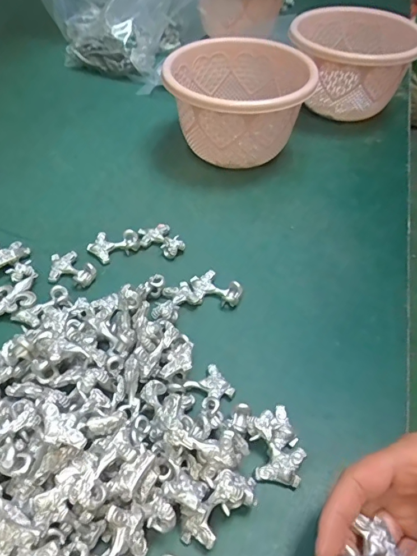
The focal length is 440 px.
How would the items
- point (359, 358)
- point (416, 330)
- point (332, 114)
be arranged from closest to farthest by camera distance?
point (359, 358), point (332, 114), point (416, 330)

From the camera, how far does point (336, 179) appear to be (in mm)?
454

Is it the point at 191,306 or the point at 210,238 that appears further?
the point at 210,238

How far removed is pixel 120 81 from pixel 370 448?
0.522 m

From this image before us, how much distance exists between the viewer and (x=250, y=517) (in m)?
0.242

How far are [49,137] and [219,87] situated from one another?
0.198 metres

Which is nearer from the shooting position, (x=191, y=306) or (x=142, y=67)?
(x=191, y=306)

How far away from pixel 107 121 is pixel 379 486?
1.523 feet

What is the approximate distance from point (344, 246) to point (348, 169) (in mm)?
117

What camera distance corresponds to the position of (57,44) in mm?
621

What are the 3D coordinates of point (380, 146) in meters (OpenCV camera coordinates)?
(0.201, -0.153, 0.507)

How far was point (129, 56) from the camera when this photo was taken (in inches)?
21.88

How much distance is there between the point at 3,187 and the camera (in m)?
0.424

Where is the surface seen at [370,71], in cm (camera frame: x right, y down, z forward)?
(17.5, -22.3, 47.1)

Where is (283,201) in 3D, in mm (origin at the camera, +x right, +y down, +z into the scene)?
(73, -75, 427)

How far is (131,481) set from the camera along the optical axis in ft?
0.709

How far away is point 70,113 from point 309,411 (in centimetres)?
43.0

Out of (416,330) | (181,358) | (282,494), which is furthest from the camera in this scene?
(416,330)

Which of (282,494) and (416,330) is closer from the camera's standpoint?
(282,494)

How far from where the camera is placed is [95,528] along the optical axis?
0.741ft

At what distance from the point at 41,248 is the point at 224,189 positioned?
17.9 cm

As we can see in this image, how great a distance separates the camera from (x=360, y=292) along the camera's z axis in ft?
1.153

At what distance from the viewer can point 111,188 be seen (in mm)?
429
